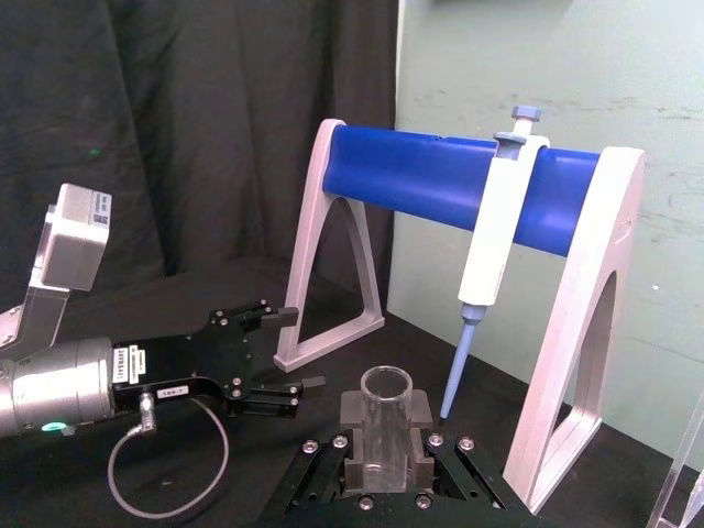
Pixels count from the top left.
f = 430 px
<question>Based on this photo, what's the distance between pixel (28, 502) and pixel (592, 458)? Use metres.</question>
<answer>0.485</answer>
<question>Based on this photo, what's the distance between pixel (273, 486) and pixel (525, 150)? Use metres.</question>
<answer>0.326</answer>
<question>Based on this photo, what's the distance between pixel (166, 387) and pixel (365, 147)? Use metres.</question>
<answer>0.270</answer>
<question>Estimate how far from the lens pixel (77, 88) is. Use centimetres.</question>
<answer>56.8</answer>
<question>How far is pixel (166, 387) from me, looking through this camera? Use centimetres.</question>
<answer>30.6</answer>
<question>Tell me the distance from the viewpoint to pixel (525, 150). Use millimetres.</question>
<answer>282</answer>
